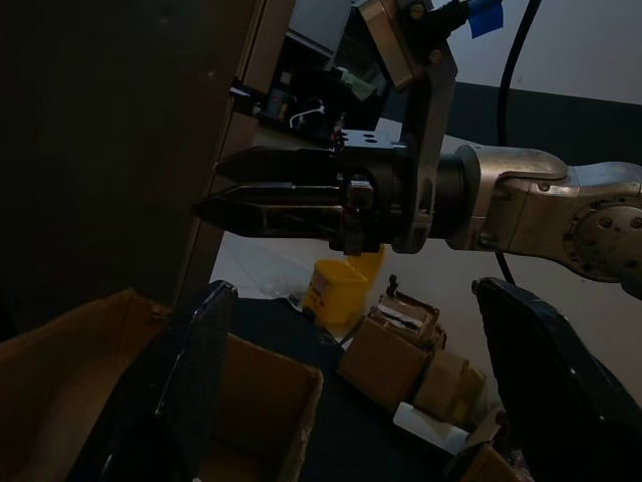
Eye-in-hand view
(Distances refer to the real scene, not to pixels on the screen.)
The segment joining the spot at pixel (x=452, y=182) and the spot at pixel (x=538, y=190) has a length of 0.041 m.
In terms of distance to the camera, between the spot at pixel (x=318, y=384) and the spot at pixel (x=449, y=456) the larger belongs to the spot at pixel (x=449, y=456).
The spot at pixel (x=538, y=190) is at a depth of 0.200 m.
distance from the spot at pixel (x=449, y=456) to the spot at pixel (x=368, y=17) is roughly 1.088 m
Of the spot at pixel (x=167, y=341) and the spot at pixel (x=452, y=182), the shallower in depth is the spot at pixel (x=167, y=341).
